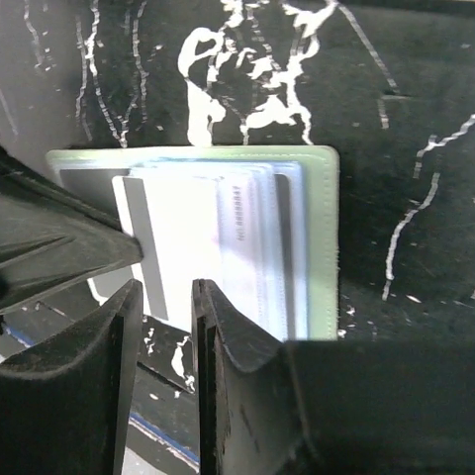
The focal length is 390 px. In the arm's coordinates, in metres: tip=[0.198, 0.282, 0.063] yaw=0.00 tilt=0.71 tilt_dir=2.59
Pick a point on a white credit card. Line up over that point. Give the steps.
White credit card: at (182, 247)
Going straight down, the gripper lands at: (215, 245)
Error right in the picture ≈ -0.018 m
Error up in the picture ≈ -0.007 m
Picture right, in the arm's axes = (cos(yaw), sin(yaw)) = (cos(0.00), sin(0.00)) = (1.000, 0.000)
Picture up, in the arm's axes = (-sin(yaw), cos(yaw)) = (0.000, 1.000)
Move = error right · picture right + error up · picture up = -0.018 · (1.000, 0.000) + (-0.007) · (0.000, 1.000) = (-0.018, -0.007) m
New position = tip + move = (0.198, 0.282) + (-0.018, -0.007) = (0.180, 0.275) m
Length of the move = √((-0.018)² + (-0.007)²) = 0.019 m
Already lined up (within 0.02 m)? 0.019 < 0.02, so yes
